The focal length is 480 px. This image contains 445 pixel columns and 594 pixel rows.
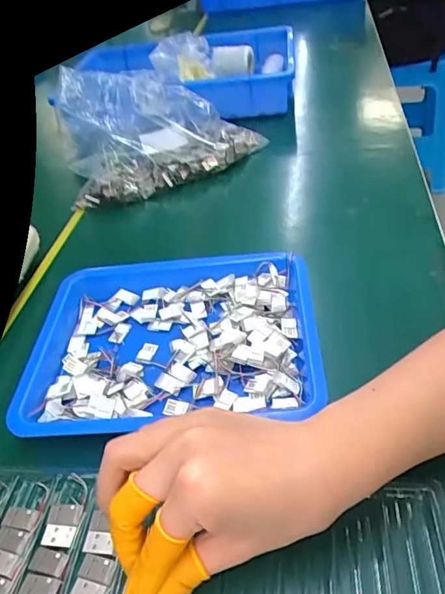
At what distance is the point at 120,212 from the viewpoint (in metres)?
0.573

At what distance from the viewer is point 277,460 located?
225mm

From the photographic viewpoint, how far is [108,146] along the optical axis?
1.874 ft

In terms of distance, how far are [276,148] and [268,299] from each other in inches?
12.46

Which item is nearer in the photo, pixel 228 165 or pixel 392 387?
pixel 392 387

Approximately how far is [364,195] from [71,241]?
13.79 inches

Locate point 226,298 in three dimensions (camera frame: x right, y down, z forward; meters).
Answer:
(0.004, 0.001, 0.408)

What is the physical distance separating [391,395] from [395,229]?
0.838ft

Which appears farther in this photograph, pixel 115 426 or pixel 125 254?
pixel 125 254

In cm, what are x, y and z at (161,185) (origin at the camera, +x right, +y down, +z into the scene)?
(-7.4, -13.3, 57.2)

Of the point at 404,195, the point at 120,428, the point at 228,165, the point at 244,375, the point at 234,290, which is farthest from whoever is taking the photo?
the point at 228,165

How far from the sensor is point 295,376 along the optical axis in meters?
0.337

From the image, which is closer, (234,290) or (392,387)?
(392,387)

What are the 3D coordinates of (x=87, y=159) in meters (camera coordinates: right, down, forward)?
(-0.171, -0.174, 0.604)

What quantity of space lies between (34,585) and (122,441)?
9.8 cm

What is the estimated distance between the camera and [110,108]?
0.653m

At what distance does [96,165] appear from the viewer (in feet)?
1.948

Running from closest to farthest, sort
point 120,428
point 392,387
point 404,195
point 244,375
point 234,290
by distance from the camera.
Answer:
point 392,387 < point 120,428 < point 244,375 < point 234,290 < point 404,195

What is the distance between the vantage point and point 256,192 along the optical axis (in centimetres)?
58.6

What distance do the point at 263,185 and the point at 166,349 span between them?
0.950 ft

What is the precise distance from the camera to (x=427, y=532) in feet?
0.858

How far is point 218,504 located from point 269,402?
12.5 cm

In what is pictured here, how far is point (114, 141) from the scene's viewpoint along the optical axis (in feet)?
1.872
